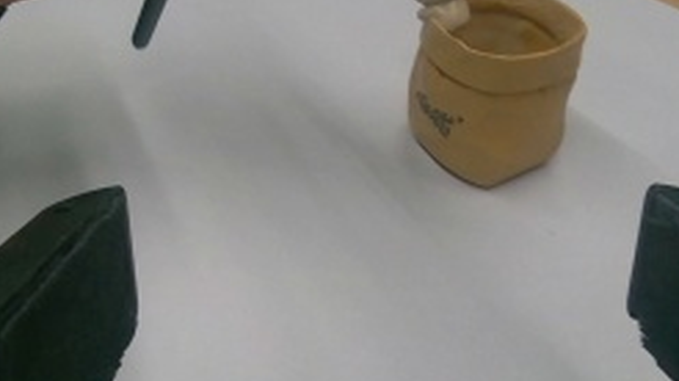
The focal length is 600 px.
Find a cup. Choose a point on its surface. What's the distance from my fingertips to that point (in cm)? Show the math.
Where the fingertips would meet: pixel (375, 211), depth ≈ 11.2 cm
Cup: pixel (495, 92), depth ≈ 27.2 cm
Forward = object depth - fingertip depth = 27.2 - 11.2 = 16.0 cm
Right of the fingertips ≈ 6.7 cm
Down from the fingertips ≈ -4.5 cm
Distance = √(forward² + right² + down²) = √(16.0² + 6.7² + (-4.5)²) = 17.9 cm
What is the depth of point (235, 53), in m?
0.42
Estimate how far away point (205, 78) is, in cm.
39.8
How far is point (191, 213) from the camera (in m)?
0.31
